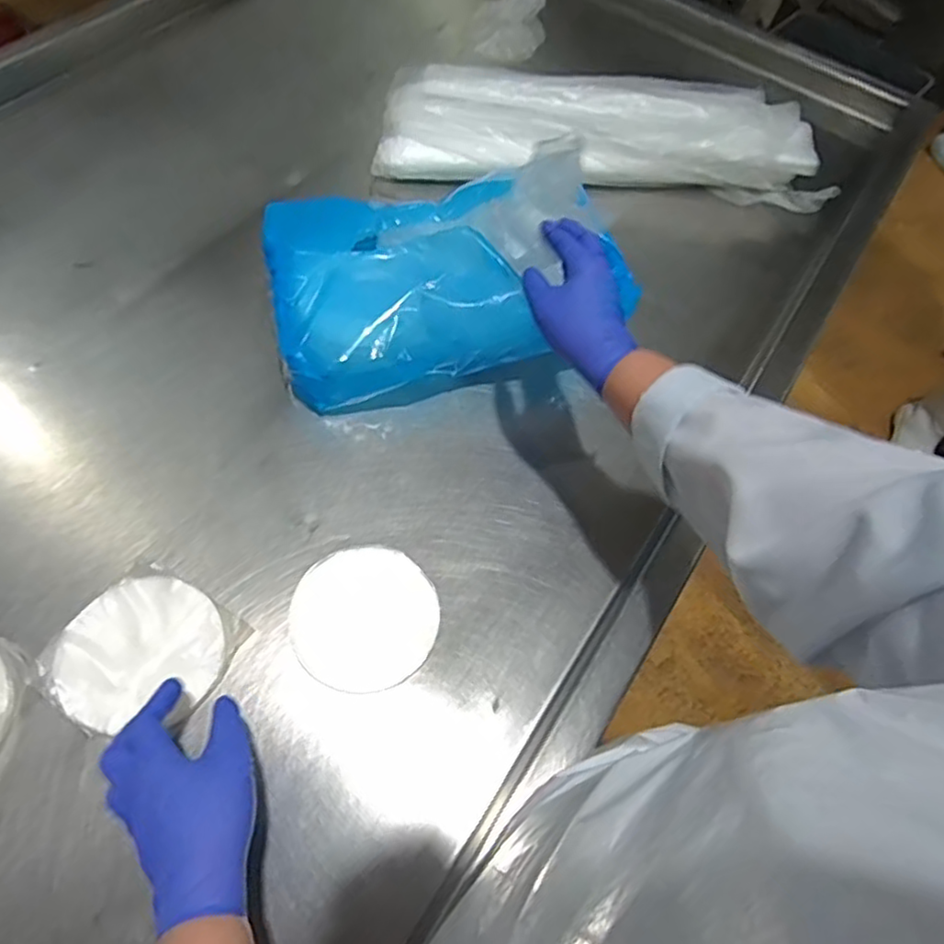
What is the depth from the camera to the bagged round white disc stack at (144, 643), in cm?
53.2
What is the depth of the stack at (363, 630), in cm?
56.2
